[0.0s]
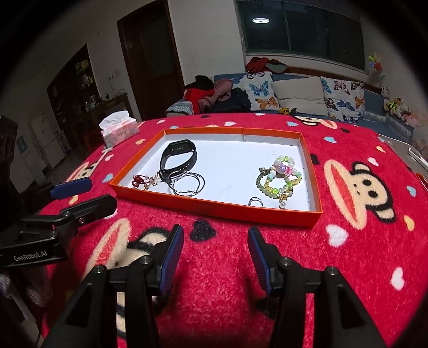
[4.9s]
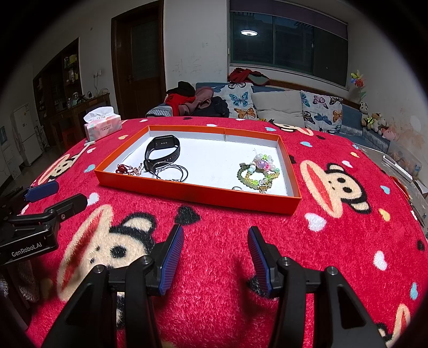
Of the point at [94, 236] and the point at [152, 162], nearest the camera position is the point at [94, 236].
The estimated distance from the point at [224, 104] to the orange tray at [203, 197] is 149.2 centimetres.
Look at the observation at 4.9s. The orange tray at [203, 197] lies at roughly 19.5 centimetres from the camera.
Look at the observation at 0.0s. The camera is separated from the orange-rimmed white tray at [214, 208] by 18.3 centimetres.
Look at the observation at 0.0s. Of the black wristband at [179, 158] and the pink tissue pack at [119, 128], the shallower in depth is the black wristband.
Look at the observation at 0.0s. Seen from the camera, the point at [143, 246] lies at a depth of 17.4 centimetres.
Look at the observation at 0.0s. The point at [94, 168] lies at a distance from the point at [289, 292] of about 47.1 centimetres.
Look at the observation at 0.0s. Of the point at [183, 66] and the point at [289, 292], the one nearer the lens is the point at [289, 292].
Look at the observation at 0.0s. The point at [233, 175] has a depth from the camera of 24.7 centimetres.
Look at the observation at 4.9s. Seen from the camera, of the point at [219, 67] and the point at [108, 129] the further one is the point at [219, 67].
